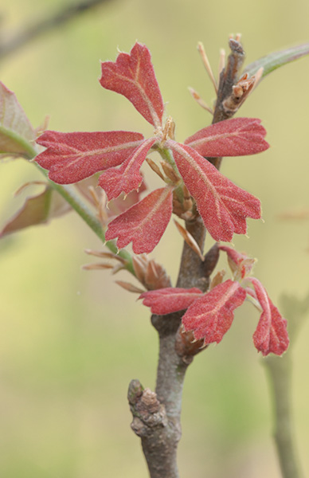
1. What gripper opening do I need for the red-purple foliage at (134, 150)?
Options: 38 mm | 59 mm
38 mm
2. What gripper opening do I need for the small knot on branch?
6 mm
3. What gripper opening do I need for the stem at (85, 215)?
2 mm
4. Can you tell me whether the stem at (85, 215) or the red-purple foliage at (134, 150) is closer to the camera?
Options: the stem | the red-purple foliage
the red-purple foliage
